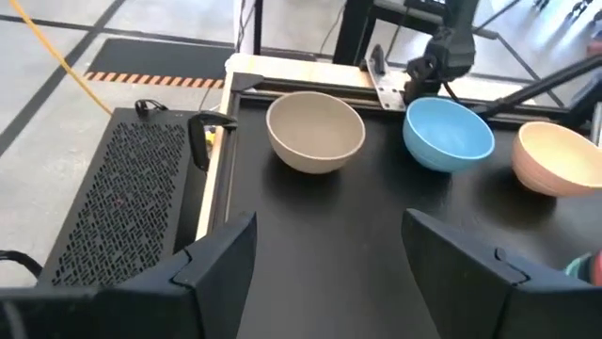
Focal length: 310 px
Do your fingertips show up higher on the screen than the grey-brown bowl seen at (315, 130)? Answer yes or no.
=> no
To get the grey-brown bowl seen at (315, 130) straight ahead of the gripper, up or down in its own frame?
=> down
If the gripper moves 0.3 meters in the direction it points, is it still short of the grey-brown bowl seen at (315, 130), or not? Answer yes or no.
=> yes
